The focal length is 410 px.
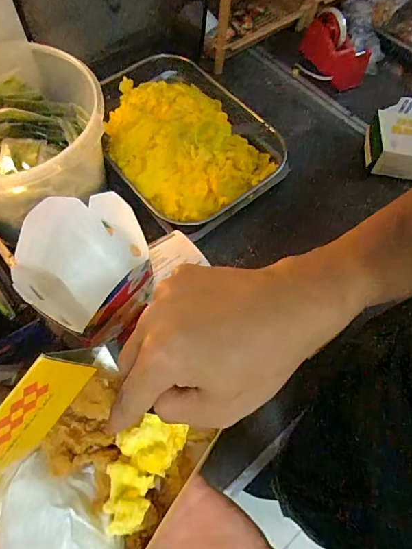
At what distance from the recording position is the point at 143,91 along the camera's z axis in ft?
2.434

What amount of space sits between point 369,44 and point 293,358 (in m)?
0.908

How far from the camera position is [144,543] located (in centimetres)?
30.6

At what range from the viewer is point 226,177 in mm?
678

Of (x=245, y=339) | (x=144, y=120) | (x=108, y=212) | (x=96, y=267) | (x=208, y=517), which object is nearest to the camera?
(x=245, y=339)

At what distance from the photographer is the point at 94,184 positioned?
60.2cm

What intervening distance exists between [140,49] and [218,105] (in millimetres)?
279

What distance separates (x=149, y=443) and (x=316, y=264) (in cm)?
16.6

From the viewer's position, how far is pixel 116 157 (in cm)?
70.6

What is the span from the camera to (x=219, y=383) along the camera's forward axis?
0.219 m

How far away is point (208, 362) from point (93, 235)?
0.965 ft

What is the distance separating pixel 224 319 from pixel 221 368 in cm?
2.5

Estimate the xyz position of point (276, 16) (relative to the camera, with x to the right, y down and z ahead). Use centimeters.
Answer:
(17.3, -63.4, 95.6)

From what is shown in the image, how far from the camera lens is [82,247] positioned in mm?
465

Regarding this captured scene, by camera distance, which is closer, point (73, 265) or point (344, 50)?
point (73, 265)

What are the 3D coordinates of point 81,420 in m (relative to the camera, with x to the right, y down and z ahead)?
(-0.091, 0.104, 0.304)

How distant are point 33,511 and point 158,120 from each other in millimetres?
620

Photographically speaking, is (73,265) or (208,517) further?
(73,265)

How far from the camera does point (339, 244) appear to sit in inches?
11.04

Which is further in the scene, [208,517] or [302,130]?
[302,130]

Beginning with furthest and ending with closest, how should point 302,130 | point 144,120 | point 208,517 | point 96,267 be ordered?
point 302,130, point 144,120, point 96,267, point 208,517

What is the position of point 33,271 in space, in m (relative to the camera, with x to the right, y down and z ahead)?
(-0.184, -0.005, 0.432)

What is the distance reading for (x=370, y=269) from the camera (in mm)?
266
